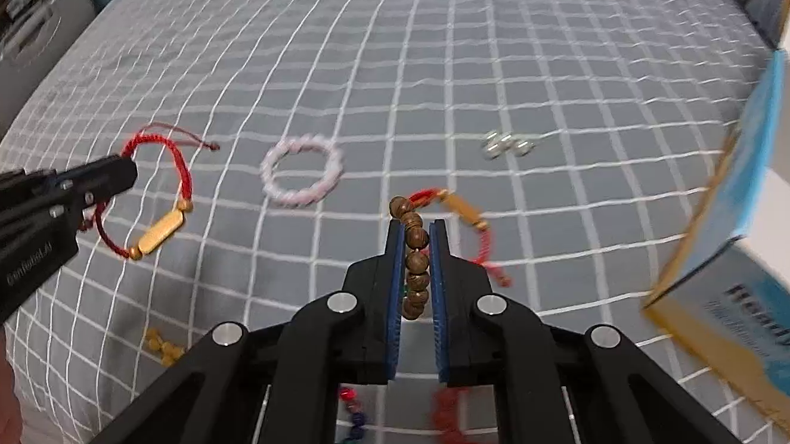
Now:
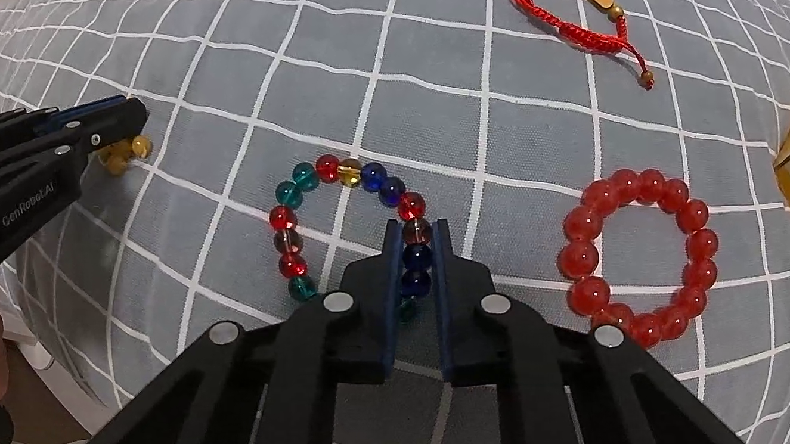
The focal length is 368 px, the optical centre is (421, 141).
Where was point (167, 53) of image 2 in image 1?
[172, 288]
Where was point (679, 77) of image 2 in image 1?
[542, 265]
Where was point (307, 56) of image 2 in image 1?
[267, 299]
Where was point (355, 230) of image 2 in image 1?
hidden
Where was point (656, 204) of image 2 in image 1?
hidden
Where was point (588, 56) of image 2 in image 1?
hidden
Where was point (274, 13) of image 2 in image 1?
[238, 261]
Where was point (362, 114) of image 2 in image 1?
hidden
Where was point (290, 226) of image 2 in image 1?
hidden
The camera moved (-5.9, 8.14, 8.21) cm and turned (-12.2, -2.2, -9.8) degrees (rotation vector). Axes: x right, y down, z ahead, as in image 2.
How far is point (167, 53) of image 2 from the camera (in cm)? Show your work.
Match in image 1: (172, 288)
Lens distortion: too large to triangulate
Estimated depth: about 16.6 cm
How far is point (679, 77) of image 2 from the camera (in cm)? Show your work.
Match in image 1: (542, 265)
Lens distortion: too large to triangulate
Estimated depth: about 15.8 cm
